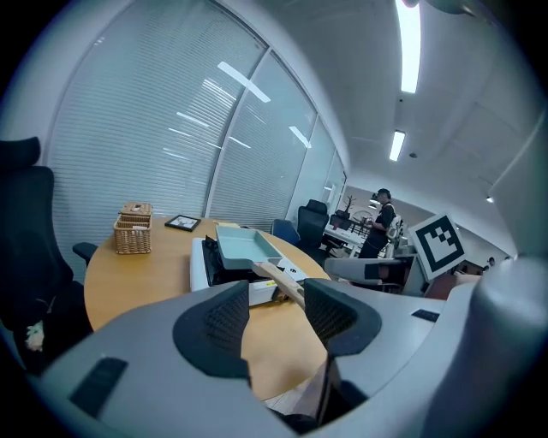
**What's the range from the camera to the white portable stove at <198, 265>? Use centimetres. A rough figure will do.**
The white portable stove at <198, 265> sits about 28 centimetres away.

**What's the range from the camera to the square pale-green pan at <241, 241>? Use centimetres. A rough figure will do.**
The square pale-green pan at <241, 241> sits about 43 centimetres away.

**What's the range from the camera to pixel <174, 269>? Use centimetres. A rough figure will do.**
Pixel <174, 269> sits about 32 centimetres away.

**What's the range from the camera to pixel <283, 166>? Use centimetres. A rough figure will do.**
Pixel <283, 166> sits about 137 centimetres away.

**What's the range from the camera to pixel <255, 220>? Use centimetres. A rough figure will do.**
Pixel <255, 220> sits about 134 centimetres away.

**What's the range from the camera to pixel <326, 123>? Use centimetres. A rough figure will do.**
Pixel <326, 123> sits about 172 centimetres away.

